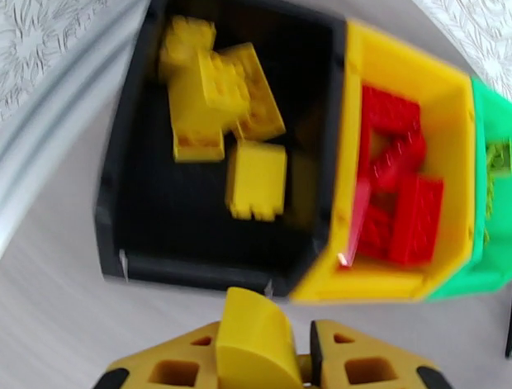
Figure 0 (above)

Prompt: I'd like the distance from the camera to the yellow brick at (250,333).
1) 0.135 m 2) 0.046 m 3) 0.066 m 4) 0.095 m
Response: 3

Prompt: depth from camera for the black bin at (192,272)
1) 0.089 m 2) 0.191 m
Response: 2

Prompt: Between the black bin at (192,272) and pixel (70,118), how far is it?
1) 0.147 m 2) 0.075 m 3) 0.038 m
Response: 1

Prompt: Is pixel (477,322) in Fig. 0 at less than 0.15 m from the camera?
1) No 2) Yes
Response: 1

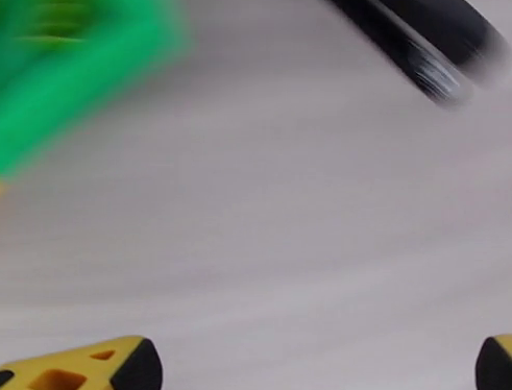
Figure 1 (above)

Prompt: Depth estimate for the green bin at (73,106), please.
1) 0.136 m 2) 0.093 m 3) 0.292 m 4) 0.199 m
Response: 4

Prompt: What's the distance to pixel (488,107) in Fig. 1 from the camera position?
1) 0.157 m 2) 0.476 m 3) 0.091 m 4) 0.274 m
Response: 4

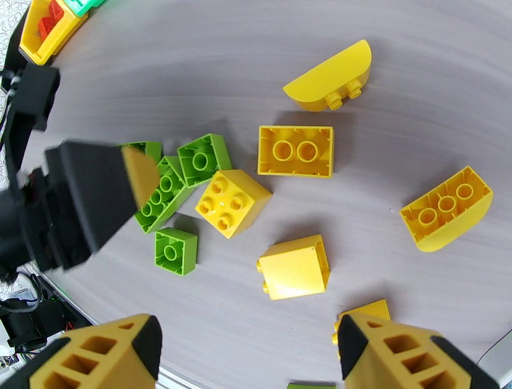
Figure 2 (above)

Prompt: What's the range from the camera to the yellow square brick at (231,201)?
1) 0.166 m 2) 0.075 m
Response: 1

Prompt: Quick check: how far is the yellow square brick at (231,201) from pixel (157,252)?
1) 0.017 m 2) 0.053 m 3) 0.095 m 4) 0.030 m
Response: 3

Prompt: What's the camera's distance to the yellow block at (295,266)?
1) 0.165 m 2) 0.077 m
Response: 1

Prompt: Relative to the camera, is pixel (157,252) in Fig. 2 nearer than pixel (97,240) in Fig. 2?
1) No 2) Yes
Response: 1

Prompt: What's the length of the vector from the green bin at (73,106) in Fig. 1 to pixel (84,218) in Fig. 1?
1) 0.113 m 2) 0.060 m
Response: 2

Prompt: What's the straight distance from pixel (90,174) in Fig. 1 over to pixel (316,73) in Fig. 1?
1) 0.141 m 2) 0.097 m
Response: 1

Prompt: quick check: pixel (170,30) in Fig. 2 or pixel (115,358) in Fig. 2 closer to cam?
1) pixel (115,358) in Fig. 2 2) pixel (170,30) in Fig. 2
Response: 1

